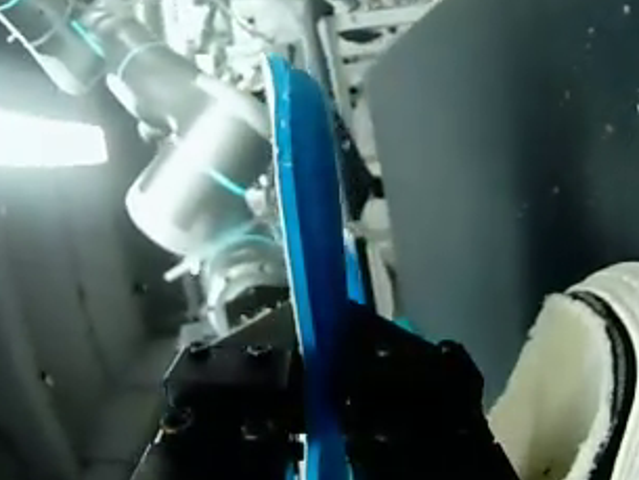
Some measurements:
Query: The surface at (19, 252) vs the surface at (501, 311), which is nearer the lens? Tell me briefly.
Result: Going with the surface at (501, 311).
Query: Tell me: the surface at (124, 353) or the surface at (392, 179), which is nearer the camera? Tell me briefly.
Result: the surface at (392, 179)
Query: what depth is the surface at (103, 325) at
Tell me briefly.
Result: About 13.4ft.
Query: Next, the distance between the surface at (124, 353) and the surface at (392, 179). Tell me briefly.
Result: approx 15.3ft
